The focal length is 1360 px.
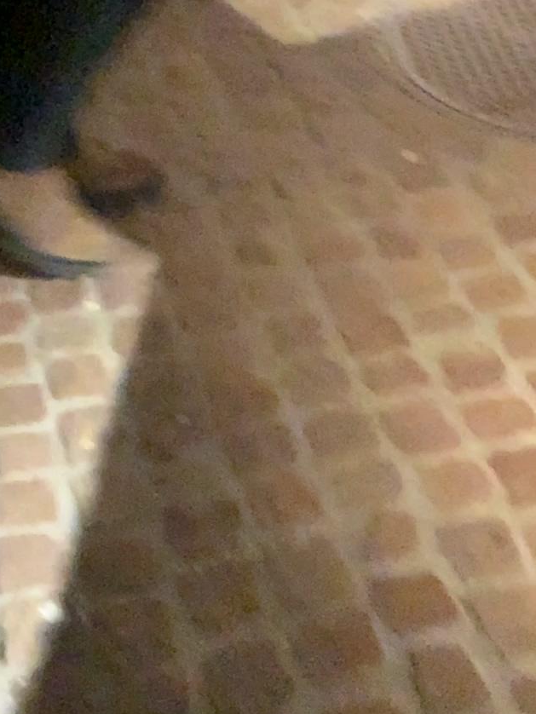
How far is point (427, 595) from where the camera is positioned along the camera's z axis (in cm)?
167

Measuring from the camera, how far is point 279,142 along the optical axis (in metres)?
2.38

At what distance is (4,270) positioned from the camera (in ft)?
6.82

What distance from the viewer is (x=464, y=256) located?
7.10ft

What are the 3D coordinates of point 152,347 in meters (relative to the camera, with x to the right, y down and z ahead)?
(-0.17, -0.01, 1.98)

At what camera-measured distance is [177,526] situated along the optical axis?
174cm

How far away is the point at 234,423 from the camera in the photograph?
6.15ft

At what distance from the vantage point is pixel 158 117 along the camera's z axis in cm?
240

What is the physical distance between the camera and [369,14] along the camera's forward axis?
2740 millimetres

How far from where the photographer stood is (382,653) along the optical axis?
161cm

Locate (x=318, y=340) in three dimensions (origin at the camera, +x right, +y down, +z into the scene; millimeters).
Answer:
(73, -24, 2007)
